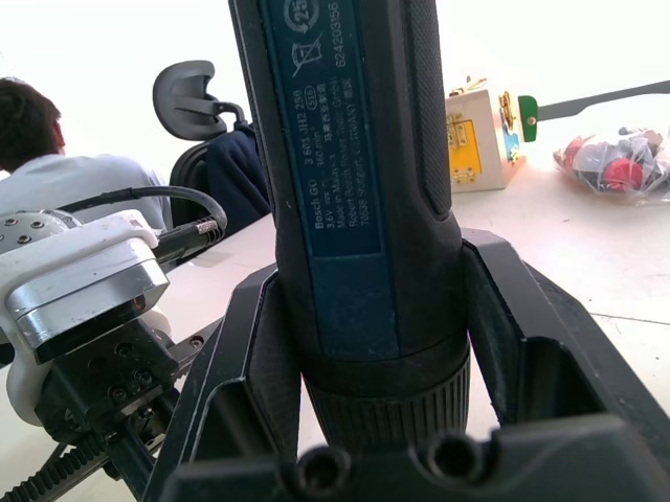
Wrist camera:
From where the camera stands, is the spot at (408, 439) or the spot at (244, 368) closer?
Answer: The spot at (244, 368).
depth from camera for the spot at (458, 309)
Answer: Around 3.1 inches.
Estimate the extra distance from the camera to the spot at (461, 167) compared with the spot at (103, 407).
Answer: Around 15.9 inches.
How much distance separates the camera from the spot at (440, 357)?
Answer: Around 3.1 inches.
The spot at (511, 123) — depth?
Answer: Around 21.8 inches.
